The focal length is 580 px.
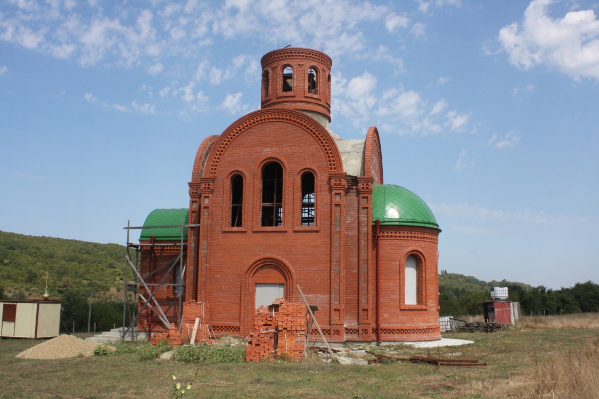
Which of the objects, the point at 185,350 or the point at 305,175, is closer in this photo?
the point at 185,350

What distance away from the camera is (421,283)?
20.3 metres

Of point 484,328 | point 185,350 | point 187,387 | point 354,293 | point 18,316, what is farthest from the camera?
point 484,328

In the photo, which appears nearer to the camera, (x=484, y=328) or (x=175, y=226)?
(x=175, y=226)

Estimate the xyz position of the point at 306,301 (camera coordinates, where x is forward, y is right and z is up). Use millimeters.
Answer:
(19031, 245, -3358)

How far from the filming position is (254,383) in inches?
472

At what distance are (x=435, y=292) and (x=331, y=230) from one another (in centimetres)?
478

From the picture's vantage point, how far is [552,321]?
30031mm

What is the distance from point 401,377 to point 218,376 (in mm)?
4049

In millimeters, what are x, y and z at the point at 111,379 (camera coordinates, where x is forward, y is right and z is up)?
(12930, -4205, -4021)

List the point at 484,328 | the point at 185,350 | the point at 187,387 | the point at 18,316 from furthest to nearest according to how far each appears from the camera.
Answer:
the point at 484,328 > the point at 18,316 > the point at 185,350 > the point at 187,387

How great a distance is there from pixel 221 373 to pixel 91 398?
334 centimetres

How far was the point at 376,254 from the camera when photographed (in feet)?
64.8

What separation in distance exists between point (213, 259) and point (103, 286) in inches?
1199

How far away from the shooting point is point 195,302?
1956 centimetres

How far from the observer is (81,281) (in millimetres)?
48250

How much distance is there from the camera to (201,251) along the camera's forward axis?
20.4m

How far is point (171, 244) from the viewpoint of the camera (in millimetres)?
22812

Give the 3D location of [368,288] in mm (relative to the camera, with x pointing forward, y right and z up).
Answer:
(19031, 2262, -2920)

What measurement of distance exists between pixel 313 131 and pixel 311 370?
30.1 feet

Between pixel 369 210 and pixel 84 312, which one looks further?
pixel 84 312

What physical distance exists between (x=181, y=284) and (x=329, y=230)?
18.8ft

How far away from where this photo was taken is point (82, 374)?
13578 millimetres
